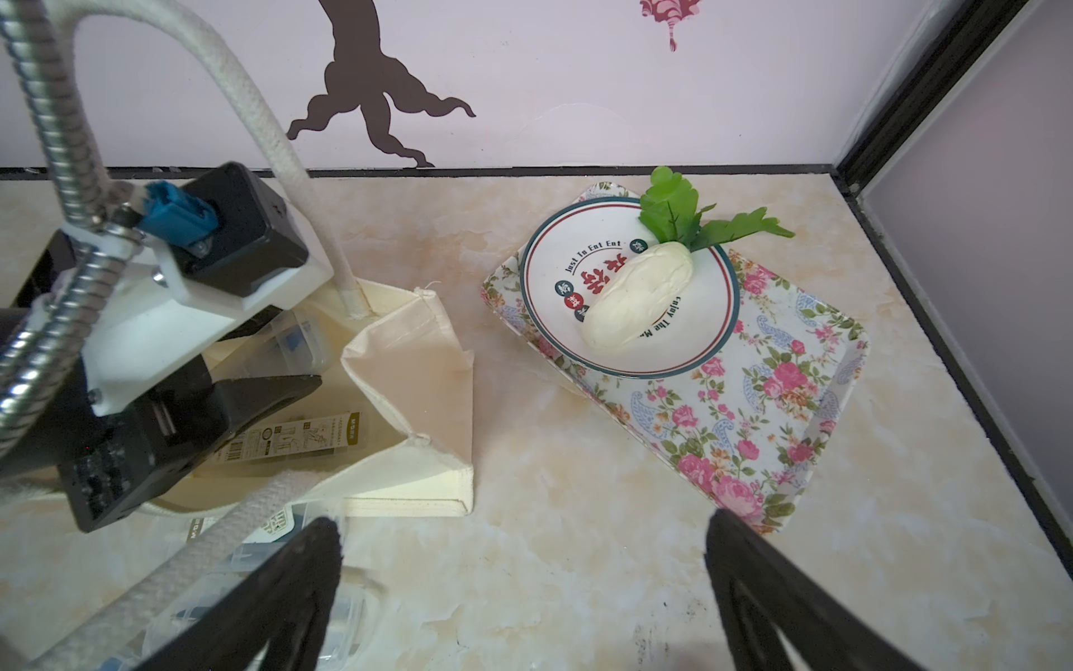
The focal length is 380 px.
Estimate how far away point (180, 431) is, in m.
0.164
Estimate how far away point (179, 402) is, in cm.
16.6
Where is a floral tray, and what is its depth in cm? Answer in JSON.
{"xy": [739, 420], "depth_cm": 31.0}
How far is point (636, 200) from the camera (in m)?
0.404
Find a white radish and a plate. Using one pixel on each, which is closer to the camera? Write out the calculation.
White radish: at (654, 275), depth ≈ 32.1 cm
Plate: at (583, 245), depth ≈ 39.5 cm
Depths: 32.1 < 39.5
Closer to the camera: white radish
